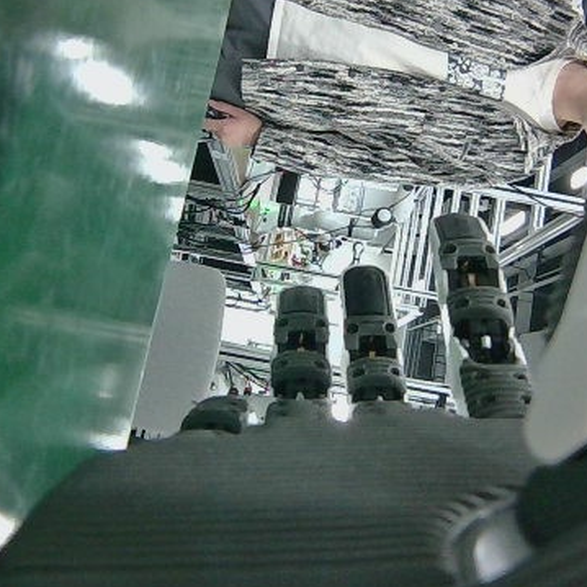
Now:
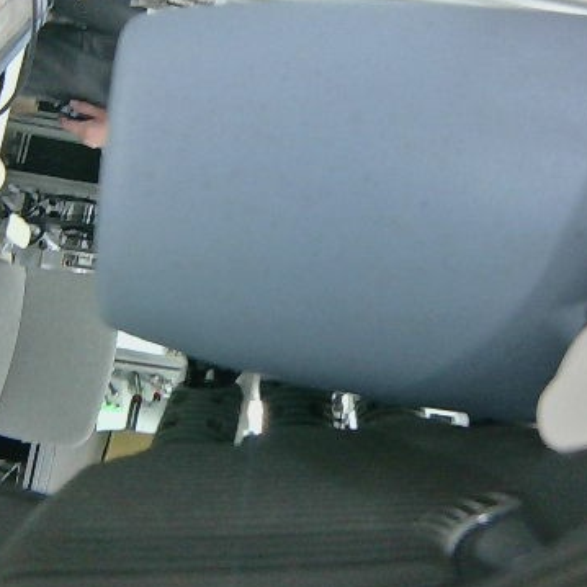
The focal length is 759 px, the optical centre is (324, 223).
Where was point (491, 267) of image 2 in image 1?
out of view
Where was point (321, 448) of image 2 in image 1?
on the gripper
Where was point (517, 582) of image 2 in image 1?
on the gripper
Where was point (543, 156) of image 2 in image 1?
out of view
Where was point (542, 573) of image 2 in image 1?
on the gripper
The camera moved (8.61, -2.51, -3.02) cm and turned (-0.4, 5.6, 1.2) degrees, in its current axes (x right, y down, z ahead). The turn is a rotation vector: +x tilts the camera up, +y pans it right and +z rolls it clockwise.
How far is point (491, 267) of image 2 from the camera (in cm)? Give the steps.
In image 1: out of view, so can't triangulate
Estimated depth ~ 10.0 cm
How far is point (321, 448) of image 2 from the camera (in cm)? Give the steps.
In image 1: it moves with the camera, so can't triangulate
Estimated depth ~ 10.0 cm
